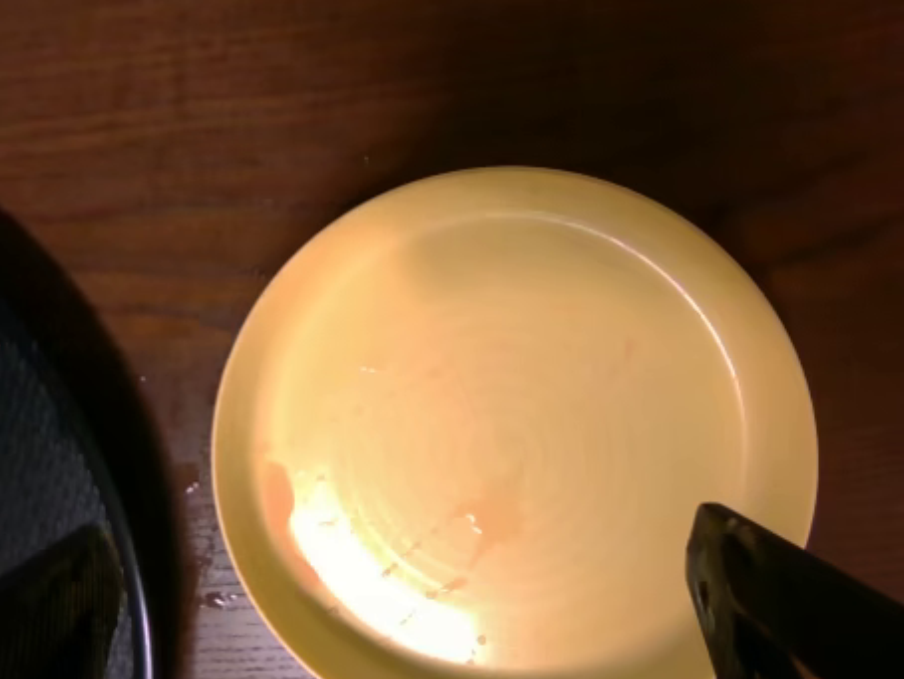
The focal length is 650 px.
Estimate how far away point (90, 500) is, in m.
0.235
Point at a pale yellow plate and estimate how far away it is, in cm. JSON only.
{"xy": [512, 425], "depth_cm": 22.5}
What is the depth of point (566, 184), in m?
0.196
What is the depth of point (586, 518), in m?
0.226
